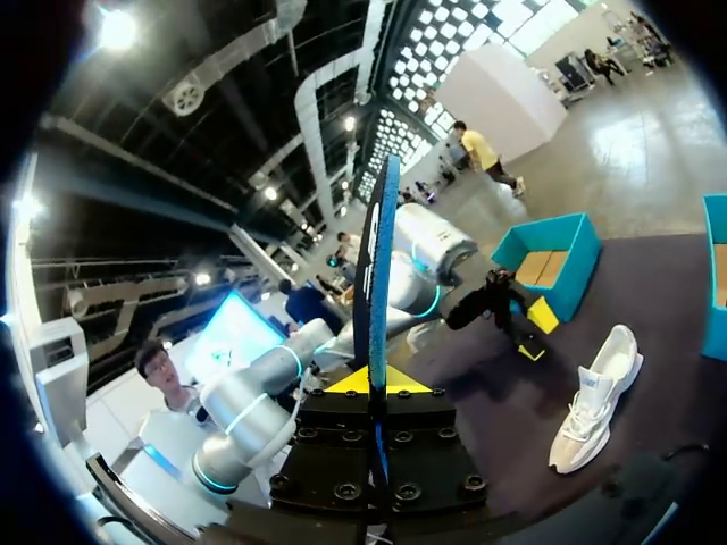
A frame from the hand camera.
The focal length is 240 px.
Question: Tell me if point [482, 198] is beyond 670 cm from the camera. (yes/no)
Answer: No.

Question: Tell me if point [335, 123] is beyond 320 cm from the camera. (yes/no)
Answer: Yes.

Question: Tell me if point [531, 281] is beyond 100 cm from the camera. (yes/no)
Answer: No.

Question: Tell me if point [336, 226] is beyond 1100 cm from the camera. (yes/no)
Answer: No.

